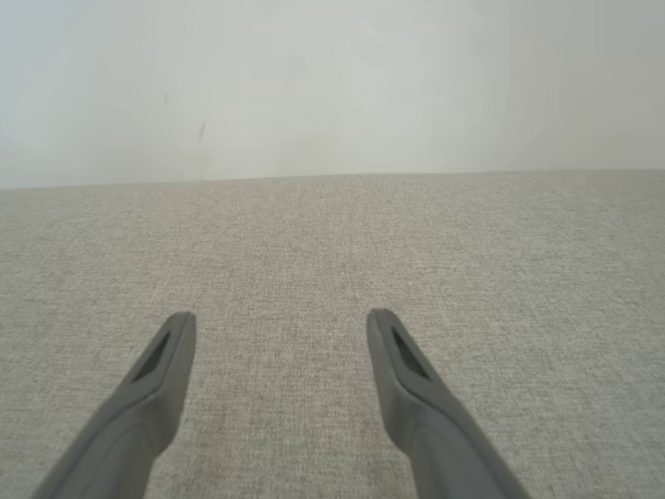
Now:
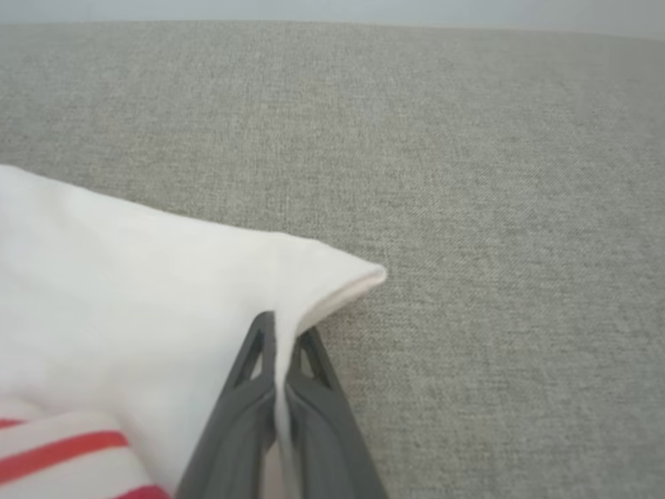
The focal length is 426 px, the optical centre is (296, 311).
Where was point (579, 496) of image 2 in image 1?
[606, 369]
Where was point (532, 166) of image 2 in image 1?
[542, 228]
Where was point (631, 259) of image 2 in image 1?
[616, 268]
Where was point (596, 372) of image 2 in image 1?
[604, 317]
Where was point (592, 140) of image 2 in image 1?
[579, 216]
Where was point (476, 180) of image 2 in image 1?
[506, 235]
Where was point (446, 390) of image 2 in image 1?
[511, 324]
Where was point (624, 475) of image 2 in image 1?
[633, 360]
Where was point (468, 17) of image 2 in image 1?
[478, 171]
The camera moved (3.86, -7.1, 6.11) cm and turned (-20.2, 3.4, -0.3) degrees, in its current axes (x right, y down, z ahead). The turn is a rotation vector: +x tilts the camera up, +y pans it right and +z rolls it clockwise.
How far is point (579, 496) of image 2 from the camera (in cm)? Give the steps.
In image 1: (606, 369)
Lens distortion: small
Without the rotation = (606, 369) rotated by (20.2, -3.4, 0.3) degrees = (573, 219)
Parallax in y = 219 - 496 = -277 px
Pixels from centre = 219 - 311 = -92 px
Depth = (focal length × move down - pixels from centre × move ahead) / parallax = (426 × (-7.1) - (-92) × 6.11) / (-277) = (-3024.6 - (-562.12)) / (-277) = -2462.48 / (-277) = 8.9 cm
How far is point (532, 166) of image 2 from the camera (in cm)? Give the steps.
In image 1: (542, 228)
Lens distortion: small
Without the rotation = (542, 228) rotated by (20.2, -3.4, 0.3) degrees = (542, 61)
Parallax in y = 61 - 166 = -105 px
Pixels from centre = 61 - 311 = -250 px
Depth = (focal length × move down - pixels from centre × move ahead) / parallax = (426 × (-7.1) - (-250) × 6.11) / (-105) = (-3024.6 - (-1527.5)) / (-105) = -1497.1 / (-105) = 14.3 cm
